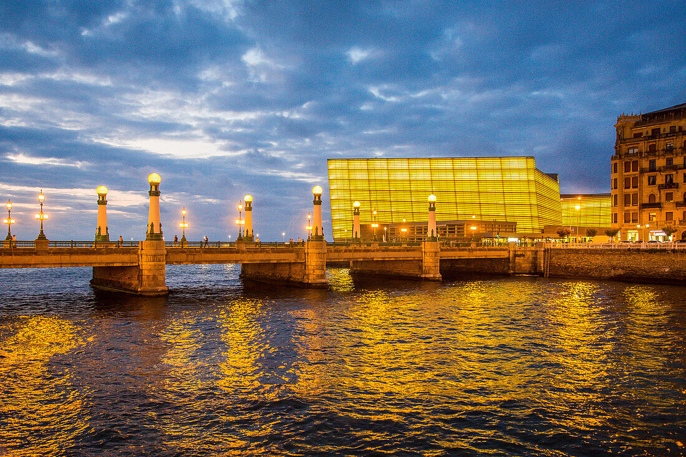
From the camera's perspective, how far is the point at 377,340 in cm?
2470

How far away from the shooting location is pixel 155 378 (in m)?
17.5

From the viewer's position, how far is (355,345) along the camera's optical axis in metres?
23.5

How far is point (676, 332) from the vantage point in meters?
26.6

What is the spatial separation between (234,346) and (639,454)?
1774cm

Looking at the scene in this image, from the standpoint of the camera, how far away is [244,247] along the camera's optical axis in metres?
45.2

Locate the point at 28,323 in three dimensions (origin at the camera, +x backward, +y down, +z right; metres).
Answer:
(-29.55, 6.29, -20.73)

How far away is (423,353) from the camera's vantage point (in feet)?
71.9

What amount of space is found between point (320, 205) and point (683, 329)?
1327 inches

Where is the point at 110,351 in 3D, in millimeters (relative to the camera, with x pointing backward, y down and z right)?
(-21734, 5953, -11257)

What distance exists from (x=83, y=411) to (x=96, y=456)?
11.0 feet

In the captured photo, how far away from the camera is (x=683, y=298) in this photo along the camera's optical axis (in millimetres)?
41625

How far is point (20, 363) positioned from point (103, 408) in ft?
26.4

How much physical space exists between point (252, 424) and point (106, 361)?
32.8 feet

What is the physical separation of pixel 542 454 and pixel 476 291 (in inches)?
1524

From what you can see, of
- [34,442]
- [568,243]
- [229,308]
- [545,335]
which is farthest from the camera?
[568,243]

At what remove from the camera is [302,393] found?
52.9ft

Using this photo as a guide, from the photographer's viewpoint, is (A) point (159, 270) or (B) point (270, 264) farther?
(B) point (270, 264)

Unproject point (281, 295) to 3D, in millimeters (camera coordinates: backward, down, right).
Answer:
(-44000, 6607, -6026)

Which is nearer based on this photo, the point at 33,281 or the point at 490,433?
the point at 490,433

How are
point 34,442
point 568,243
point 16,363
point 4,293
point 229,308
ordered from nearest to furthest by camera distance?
1. point 34,442
2. point 16,363
3. point 229,308
4. point 4,293
5. point 568,243

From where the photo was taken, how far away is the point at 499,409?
14.6 meters
